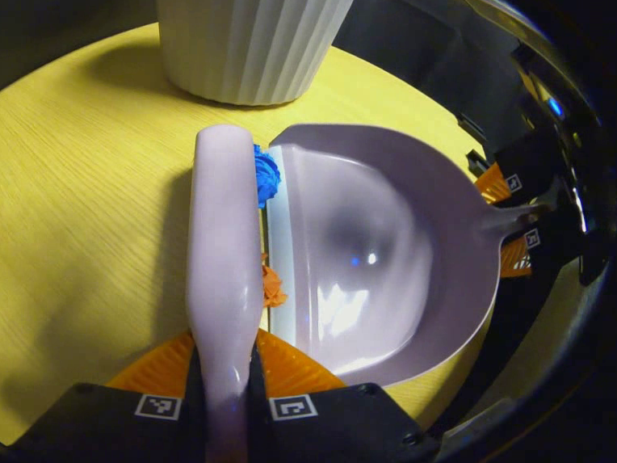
point (43, 246)–point (112, 99) distance (mm) ... 176
lens-to-point (43, 246) distance (mm) ... 103
depth of point (112, 99) (mm) ... 165
